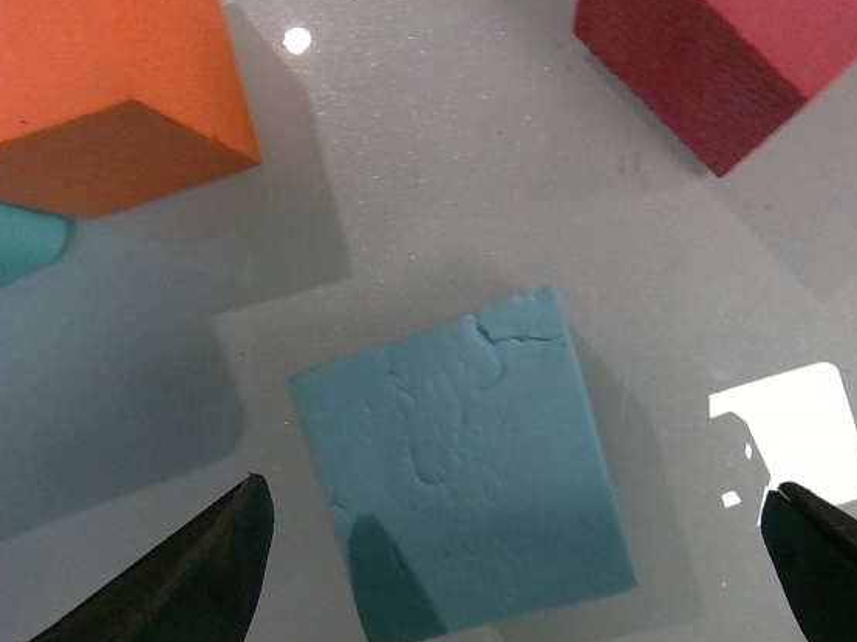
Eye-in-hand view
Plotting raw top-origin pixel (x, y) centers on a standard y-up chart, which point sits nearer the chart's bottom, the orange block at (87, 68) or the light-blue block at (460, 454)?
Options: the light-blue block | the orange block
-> the orange block
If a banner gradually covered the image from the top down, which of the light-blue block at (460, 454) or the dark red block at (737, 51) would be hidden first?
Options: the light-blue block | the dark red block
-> the dark red block
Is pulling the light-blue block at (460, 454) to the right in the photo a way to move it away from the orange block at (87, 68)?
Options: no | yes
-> yes
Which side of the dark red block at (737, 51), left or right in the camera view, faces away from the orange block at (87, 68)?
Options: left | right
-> right
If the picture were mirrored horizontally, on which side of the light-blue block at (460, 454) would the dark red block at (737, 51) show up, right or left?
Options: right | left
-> left
